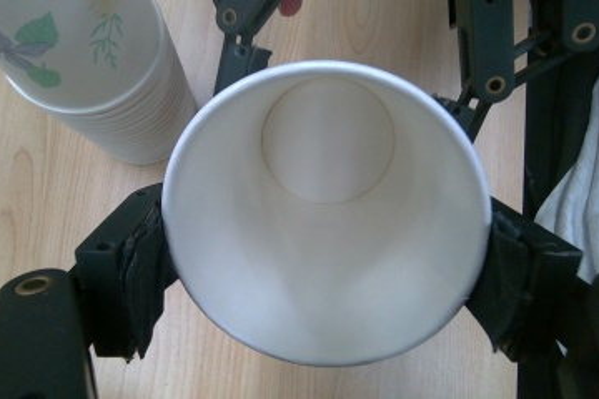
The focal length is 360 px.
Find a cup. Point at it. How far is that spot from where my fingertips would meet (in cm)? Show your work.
Where the fingertips would meet: pixel (298, 223), depth: about 11.4 cm
Cup: pixel (328, 201), depth: about 15.3 cm
Forward = object depth - fingertip depth = 15.3 - 11.4 = 3.9 cm
Right of the fingertips: about 1.6 cm
Down from the fingertips: about -0.6 cm
Straight-line distance = sqrt(forward^2 + right^2 + down^2) = sqrt(3.9^2 + 1.6^2 + (-0.6)^2) = 4.3 cm
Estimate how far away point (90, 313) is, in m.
0.071
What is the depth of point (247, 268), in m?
0.100
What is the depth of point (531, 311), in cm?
6.9
